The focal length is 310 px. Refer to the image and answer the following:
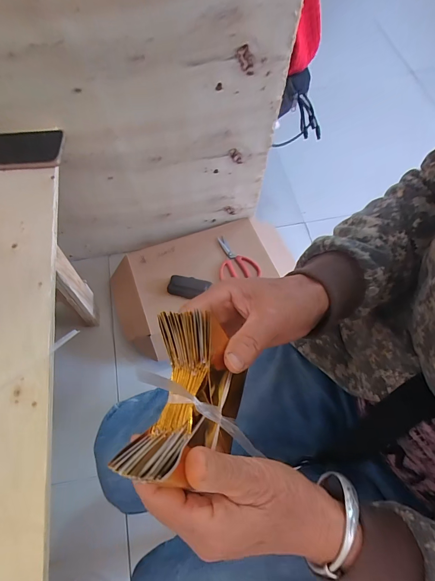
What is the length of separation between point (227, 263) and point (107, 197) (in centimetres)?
32.7

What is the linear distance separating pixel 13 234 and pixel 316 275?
427 mm

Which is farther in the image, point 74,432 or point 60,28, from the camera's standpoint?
point 74,432

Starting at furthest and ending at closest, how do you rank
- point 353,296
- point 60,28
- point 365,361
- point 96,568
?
point 96,568 → point 60,28 → point 365,361 → point 353,296

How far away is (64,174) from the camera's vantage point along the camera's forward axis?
2.158 feet

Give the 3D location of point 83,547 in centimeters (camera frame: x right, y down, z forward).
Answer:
(-27.6, 52.6, 55.2)

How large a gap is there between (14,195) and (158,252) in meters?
0.394

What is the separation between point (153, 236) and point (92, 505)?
0.684 meters

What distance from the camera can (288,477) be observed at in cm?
18.1

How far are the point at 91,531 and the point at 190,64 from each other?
87.3cm

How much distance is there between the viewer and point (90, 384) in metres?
0.718

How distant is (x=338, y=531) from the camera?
178mm

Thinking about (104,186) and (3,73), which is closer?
(3,73)

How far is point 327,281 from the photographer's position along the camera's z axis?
265 millimetres

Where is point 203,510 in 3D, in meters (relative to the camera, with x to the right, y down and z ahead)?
(-0.009, 0.126, 0.163)

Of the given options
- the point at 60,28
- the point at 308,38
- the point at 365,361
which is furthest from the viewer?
the point at 308,38

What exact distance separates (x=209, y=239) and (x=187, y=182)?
17.5 cm

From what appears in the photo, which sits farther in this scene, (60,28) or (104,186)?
(104,186)

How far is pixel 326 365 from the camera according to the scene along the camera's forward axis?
1.178 feet

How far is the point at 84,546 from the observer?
0.554 m

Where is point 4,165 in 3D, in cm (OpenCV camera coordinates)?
(-35.2, -19.7, 51.4)

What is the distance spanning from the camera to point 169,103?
58.1cm

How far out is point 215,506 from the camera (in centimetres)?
16.5
